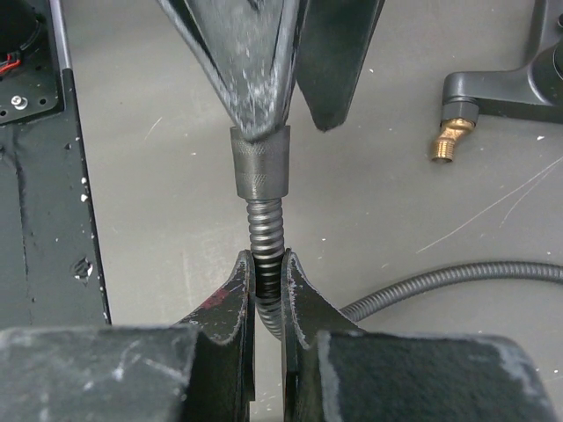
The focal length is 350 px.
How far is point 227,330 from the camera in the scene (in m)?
0.072

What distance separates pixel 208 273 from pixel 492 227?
0.241 m

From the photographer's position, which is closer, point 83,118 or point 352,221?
point 352,221

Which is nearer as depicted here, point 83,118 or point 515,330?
point 515,330

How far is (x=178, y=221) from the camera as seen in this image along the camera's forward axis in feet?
1.002

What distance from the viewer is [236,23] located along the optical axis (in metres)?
0.095

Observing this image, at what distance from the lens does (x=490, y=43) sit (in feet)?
1.067

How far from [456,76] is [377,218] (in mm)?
136

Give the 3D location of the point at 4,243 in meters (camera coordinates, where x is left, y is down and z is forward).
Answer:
(0.249, 0.026, 0.306)

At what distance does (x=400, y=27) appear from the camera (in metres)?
0.336

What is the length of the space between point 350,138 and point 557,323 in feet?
0.724

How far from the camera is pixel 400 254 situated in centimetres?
28.5

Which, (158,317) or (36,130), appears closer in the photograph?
(158,317)

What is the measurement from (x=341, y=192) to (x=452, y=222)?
0.096 m

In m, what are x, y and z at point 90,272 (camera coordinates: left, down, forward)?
(0.167, 0.052, 0.298)

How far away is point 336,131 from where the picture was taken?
0.315 m

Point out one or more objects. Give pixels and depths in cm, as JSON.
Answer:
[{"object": "hose", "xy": [264, 230], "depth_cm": 12.8}]

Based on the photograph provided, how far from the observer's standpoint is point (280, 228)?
0.131 m
